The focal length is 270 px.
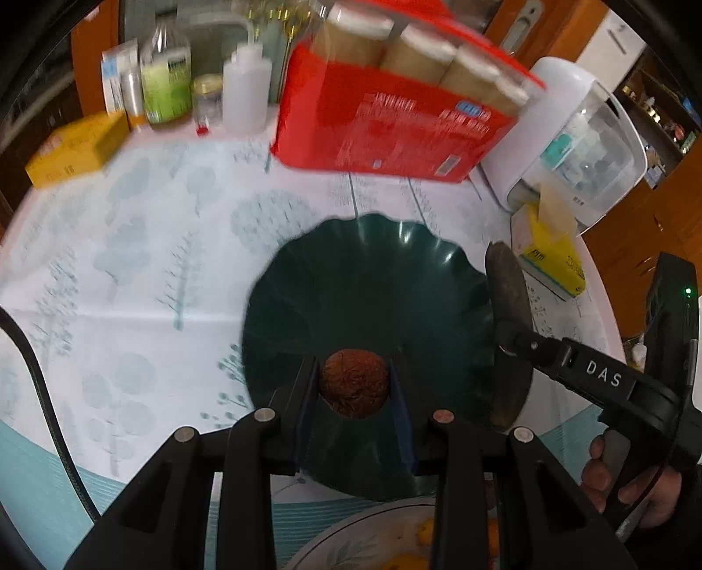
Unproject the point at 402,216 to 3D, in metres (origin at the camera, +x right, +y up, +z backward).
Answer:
(0.061, 0.093, -0.299)

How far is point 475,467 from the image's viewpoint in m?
0.05

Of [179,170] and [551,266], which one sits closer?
[179,170]

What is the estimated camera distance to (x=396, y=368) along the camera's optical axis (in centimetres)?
10.6

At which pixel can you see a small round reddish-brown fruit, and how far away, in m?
(354,384), 0.105 m

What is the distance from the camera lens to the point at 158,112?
0.769 ft

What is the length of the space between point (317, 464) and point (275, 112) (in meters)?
0.45

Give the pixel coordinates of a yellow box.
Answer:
[74,148]

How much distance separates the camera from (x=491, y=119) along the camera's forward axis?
23.1 centimetres

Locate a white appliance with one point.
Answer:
(570,131)

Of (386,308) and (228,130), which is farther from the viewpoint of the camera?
(228,130)

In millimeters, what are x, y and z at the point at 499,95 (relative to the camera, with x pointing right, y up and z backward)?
(173, 233, -209)

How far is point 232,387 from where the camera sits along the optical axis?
178 millimetres

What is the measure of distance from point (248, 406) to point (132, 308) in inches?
5.17

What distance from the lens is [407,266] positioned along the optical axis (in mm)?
256

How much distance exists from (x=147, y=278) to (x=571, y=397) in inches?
20.23

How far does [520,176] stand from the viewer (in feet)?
1.01

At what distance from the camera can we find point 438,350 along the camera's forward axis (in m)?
0.23

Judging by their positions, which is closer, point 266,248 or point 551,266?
point 266,248

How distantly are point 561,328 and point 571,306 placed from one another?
0.226ft

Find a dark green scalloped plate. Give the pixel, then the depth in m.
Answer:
(363, 280), 0.238 m
